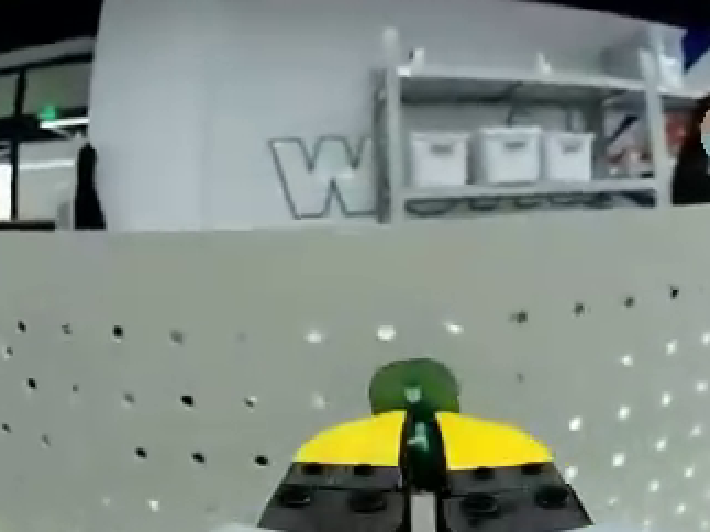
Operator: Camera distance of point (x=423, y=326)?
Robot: 169 millimetres
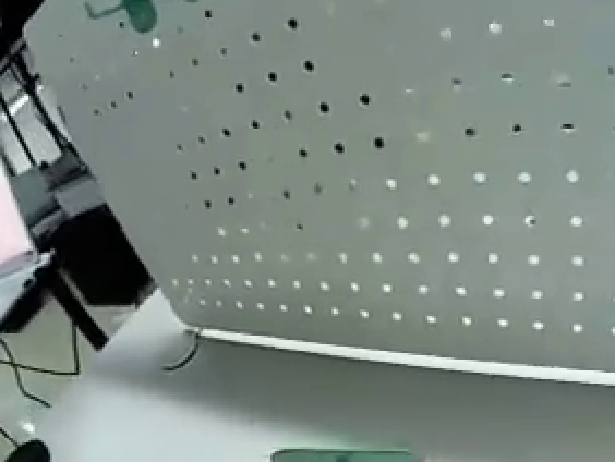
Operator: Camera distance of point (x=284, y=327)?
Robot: 399 millimetres
